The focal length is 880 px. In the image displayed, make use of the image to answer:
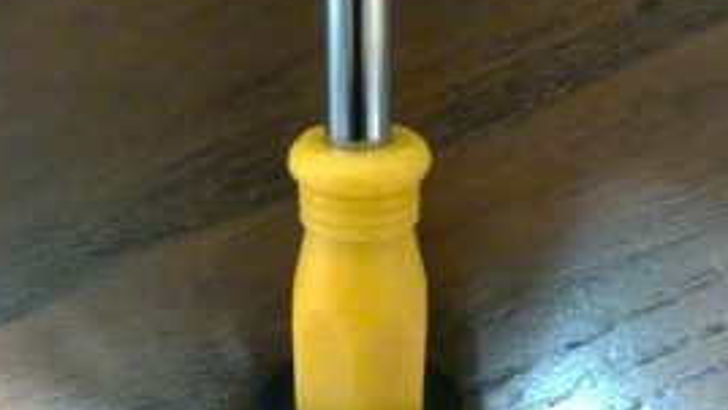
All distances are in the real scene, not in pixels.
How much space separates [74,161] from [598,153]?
0.148 ft

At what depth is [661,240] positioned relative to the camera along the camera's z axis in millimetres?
79

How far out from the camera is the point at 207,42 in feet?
0.236

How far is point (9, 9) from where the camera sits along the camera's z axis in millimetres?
71

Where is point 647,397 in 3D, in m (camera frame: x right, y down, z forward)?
(0.028, 0.019, 0.086)

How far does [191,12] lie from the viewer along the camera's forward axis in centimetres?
7.1

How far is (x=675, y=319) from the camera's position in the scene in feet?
0.271

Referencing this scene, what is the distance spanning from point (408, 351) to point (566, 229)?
0.72 inches

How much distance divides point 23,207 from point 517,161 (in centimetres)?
4.4

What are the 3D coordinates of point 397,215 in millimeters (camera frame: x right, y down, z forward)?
(3, 1, 69)

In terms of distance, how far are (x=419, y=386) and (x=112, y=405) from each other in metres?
0.033

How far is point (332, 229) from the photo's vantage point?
0.226 ft

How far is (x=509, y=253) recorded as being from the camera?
0.261 ft

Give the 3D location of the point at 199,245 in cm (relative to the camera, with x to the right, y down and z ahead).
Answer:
(-1.5, 0.4, 8.0)

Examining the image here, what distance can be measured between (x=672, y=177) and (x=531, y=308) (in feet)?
0.056

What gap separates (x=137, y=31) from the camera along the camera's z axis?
7.2 centimetres

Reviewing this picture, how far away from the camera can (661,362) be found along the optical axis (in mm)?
85
